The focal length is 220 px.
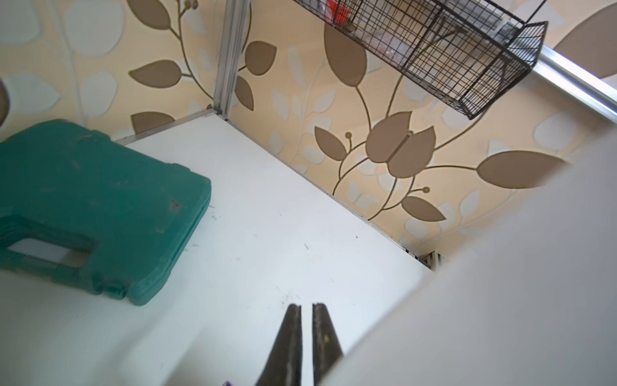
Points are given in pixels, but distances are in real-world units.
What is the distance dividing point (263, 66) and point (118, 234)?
47.0 centimetres

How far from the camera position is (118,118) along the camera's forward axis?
0.401 metres

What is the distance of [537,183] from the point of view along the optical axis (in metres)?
0.441

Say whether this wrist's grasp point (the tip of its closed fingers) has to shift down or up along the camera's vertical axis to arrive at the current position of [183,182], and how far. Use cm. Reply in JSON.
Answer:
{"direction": "up", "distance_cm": 6.6}

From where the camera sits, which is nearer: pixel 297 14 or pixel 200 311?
pixel 200 311

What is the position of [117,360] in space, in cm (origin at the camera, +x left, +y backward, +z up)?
(20.6, -23.1, -17.0)

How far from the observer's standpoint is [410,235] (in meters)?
0.615

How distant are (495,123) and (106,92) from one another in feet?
2.337

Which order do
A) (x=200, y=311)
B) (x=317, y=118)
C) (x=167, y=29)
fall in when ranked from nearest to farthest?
1. (x=200, y=311)
2. (x=167, y=29)
3. (x=317, y=118)

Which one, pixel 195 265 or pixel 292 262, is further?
pixel 292 262

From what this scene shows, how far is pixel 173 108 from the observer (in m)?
0.498

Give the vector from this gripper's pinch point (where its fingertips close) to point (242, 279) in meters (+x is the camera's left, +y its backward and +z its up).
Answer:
(0.103, -0.244, -0.077)

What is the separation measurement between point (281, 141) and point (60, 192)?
0.459 m

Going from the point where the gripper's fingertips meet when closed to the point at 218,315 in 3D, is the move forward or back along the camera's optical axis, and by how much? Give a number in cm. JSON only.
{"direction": "forward", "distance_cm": 20.0}

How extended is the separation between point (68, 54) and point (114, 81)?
0.067 m

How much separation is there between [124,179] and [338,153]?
0.451 meters

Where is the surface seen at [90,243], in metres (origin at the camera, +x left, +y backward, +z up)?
(0.254, -0.251, -0.056)

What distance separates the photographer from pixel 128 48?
35.5 centimetres

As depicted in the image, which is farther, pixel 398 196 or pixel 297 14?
pixel 398 196

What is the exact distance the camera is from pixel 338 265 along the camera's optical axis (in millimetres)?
434

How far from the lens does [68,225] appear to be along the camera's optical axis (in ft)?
0.800

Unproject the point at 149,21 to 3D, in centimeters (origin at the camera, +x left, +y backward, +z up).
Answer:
(26.7, -36.2, 27.0)

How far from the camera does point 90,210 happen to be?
262mm

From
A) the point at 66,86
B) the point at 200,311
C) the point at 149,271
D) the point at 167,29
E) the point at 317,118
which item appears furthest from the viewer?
the point at 317,118

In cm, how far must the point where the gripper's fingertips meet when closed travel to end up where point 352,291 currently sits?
34.8

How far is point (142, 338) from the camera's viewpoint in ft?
0.820

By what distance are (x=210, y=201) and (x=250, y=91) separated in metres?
0.343
